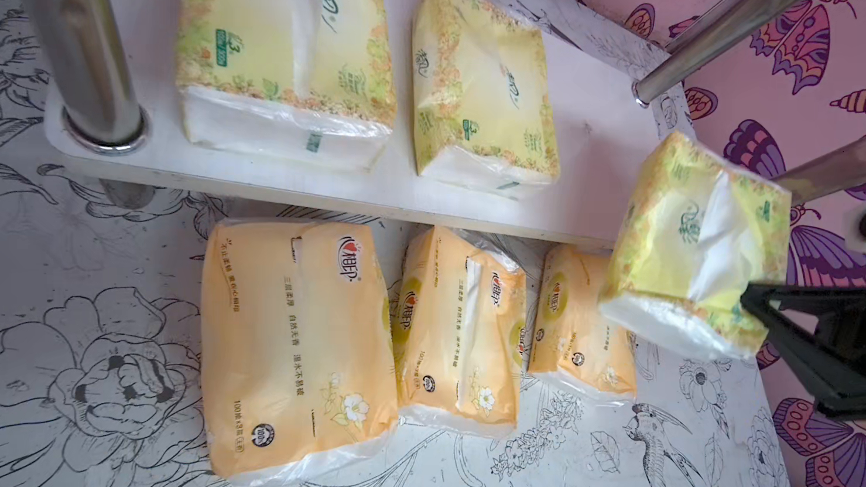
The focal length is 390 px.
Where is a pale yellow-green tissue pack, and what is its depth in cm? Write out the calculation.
Position in the image: (284, 56)
Edge pixels: (177, 59), (390, 59)
Size in pixels = 390 - 177 = 213 px
True size ≈ 9.8 cm
Distance from the camera = focal length × true size / size in pixels = 390 × 9.8 / 213 = 17.9 cm
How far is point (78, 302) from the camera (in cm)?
20.9
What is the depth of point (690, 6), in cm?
63.9
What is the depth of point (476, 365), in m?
0.29
